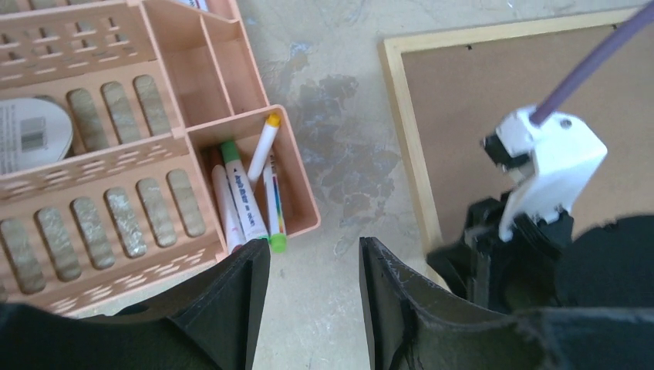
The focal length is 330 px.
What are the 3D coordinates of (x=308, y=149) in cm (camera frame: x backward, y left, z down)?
(-30.7, 2.1, -3.5)

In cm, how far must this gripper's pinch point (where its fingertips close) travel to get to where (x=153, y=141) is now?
12.1

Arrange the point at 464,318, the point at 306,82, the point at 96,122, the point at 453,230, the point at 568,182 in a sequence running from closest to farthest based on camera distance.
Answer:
the point at 464,318, the point at 568,182, the point at 96,122, the point at 306,82, the point at 453,230

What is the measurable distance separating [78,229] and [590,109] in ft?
1.82

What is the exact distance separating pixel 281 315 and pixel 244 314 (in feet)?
0.68

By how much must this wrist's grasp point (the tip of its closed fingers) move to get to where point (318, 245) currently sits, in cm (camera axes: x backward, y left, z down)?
(-16.0, 0.5, 2.8)

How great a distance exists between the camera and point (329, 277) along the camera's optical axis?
311 millimetres

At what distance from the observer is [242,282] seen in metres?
0.10

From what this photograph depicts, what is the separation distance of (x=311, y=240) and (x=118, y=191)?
164 millimetres

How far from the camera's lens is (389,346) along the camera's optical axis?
0.09m

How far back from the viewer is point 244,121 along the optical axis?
0.736 ft

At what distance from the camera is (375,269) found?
0.11 meters

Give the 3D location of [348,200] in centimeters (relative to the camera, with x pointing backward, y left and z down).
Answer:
(-31.8, -1.6, 1.2)

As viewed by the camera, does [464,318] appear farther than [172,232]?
No

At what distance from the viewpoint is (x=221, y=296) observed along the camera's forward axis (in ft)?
0.28

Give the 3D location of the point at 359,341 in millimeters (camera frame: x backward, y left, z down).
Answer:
(-319, -27, 148)

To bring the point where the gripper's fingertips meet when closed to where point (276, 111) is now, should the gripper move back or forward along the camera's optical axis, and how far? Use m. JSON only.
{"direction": "forward", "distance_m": 0.070}

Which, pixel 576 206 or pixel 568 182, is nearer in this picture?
pixel 568 182

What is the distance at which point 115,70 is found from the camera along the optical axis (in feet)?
0.85

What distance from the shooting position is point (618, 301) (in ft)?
0.39

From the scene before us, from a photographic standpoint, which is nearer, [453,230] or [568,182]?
[568,182]

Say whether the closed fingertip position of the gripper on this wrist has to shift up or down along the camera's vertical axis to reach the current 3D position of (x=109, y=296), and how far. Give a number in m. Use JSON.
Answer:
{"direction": "down", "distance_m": 0.042}

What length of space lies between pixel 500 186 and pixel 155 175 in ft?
1.13

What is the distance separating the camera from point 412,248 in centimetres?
33.5

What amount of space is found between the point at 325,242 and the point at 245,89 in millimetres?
153

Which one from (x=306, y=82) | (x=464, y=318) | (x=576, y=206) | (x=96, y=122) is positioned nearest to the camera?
(x=464, y=318)

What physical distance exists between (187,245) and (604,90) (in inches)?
20.19
